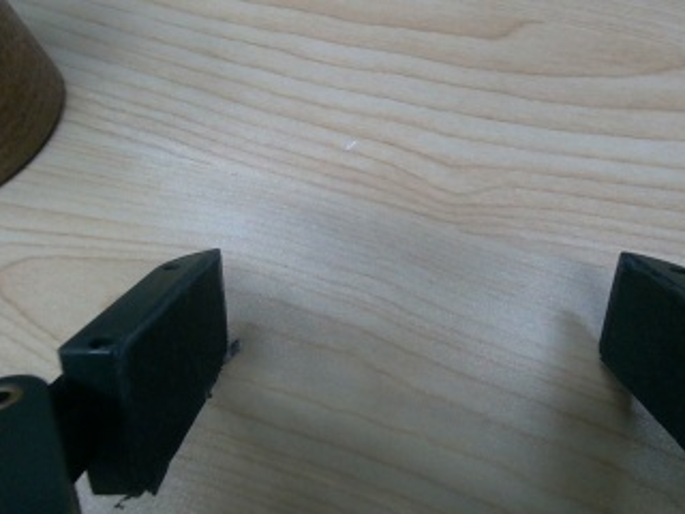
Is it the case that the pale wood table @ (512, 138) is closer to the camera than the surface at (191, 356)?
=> no
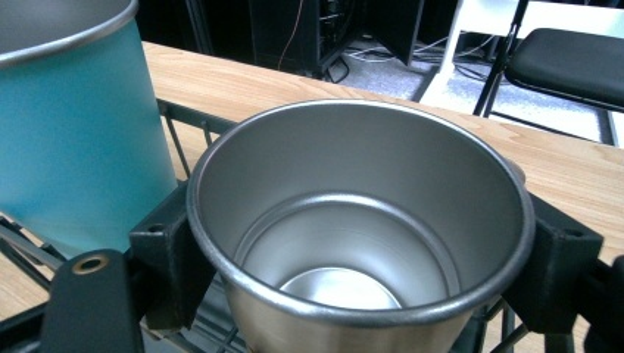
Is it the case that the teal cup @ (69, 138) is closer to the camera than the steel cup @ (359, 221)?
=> yes
